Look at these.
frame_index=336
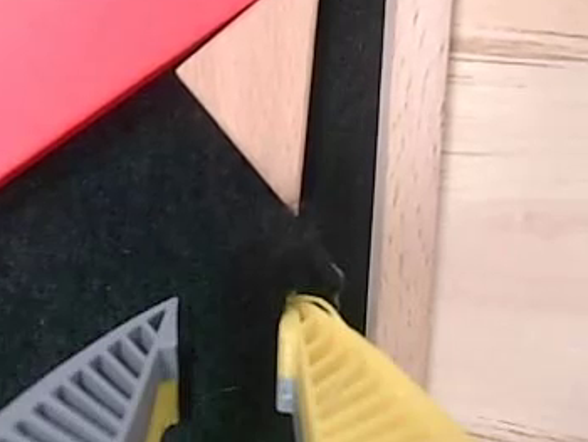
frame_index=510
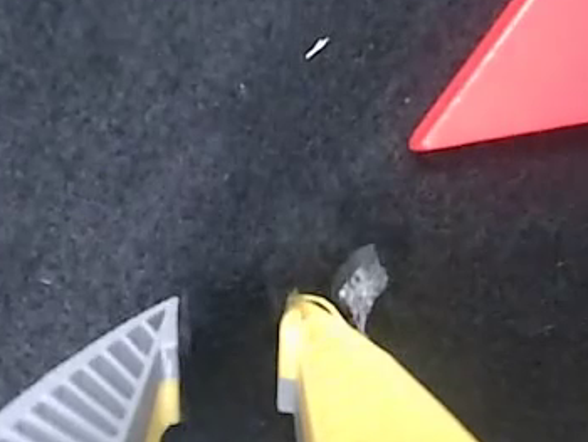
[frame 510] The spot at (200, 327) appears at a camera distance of 133 mm.
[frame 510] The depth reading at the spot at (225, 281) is 132 mm.
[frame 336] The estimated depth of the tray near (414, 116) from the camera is 143 mm.
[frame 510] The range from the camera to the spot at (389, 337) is 137 mm.
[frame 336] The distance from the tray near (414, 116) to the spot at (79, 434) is 83 mm.
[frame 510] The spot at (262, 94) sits 127 mm from the camera.
